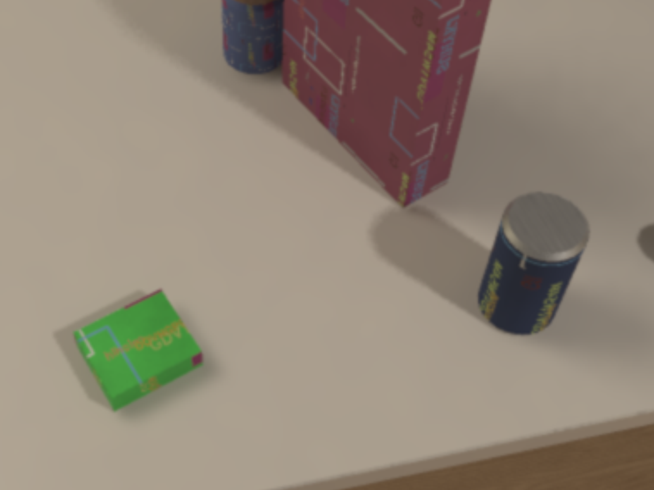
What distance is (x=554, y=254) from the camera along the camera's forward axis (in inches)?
32.41

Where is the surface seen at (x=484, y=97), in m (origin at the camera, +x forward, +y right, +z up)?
(1.078, 0.157, 0.149)

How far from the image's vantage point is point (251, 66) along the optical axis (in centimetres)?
106.4

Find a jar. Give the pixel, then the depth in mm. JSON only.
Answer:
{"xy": [252, 12], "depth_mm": 1004}

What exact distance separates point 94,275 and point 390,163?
0.289m

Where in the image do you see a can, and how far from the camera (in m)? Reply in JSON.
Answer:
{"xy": [532, 263], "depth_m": 0.831}

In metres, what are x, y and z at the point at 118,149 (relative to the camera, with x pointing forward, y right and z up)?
(1.015, -0.205, 0.094)

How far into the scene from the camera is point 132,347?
86.2 centimetres

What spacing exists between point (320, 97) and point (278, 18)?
89 mm

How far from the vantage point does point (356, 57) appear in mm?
925

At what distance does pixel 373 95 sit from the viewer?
36.73 inches

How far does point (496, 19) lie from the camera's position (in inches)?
45.02

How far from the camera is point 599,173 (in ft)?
3.376

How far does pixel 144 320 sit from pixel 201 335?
5.4 centimetres

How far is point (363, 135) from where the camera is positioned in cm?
98.5
